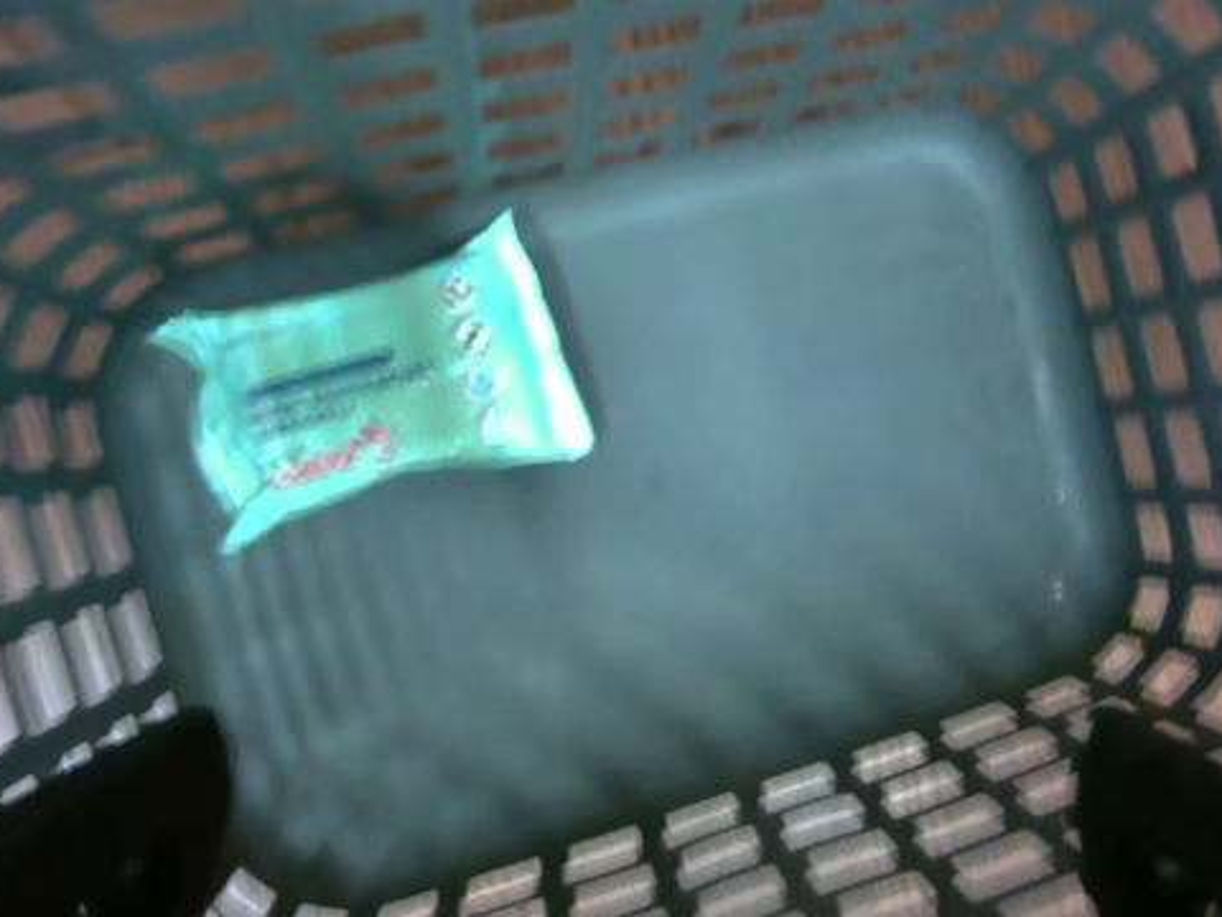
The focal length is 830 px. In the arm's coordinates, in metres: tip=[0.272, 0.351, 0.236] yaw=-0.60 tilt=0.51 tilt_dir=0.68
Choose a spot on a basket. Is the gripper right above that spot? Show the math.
Basket: at (994, 258)
Spot straight below the gripper: (538, 569)
Offset right in the image ~ 0.182 m
Offset up in the image ~ 0.127 m
Image right, in the arm's axes = (cos(yaw), sin(yaw)) = (cos(-0.60), sin(-0.60)) = (0.825, -0.565)
Image up, in the arm's axes = (-sin(yaw), cos(yaw)) = (0.565, 0.825)
Move = offset right * image right + offset up * image up = 0.182 * (0.825, -0.565) + 0.127 * (0.565, 0.825) = (0.222, 0.002) m
Target = tip + move = (0.272, 0.351) + (0.222, 0.002) = (0.494, 0.353) m
Distance to move = sqrt(0.222**2 + 0.002**2) = 0.222 m
Lined up (within 0.02 m)? 0.222 >= 0.02, so no
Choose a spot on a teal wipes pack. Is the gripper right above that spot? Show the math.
Teal wipes pack: at (383, 380)
Spot straight below the gripper: (538, 569)
Offset right in the image ~ -0.054 m
Offset up in the image ~ 0.065 m
Image right, in the arm's axes = (cos(yaw), sin(yaw)) = (cos(-0.60), sin(-0.60)) = (0.825, -0.565)
Image up, in the arm's axes = (-sin(yaw), cos(yaw)) = (0.565, 0.825)
Move = offset right * image right + offset up * image up = -0.054 * (0.825, -0.565) + 0.065 * (0.565, 0.825) = (-0.008, 0.084) m
Target = tip + move = (0.272, 0.351) + (-0.008, 0.084) = (0.264, 0.435) m
Distance to move = sqrt((-0.008)**2 + 0.084**2) = 0.084 m
Lined up (within 0.02 m)? 0.084 >= 0.02, so no
